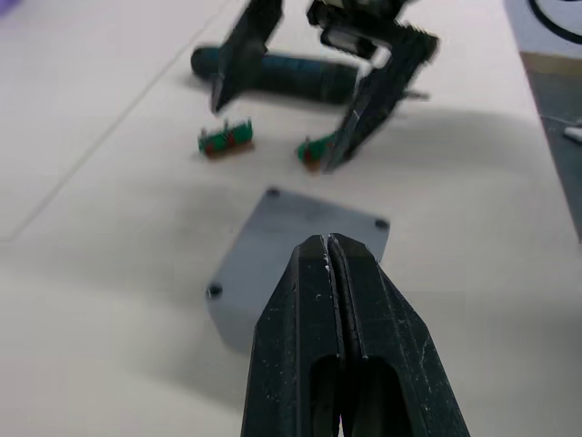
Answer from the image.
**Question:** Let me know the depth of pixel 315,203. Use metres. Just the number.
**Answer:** 0.203

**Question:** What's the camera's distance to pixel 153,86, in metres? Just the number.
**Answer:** 0.376

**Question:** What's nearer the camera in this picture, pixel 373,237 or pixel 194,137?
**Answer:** pixel 373,237

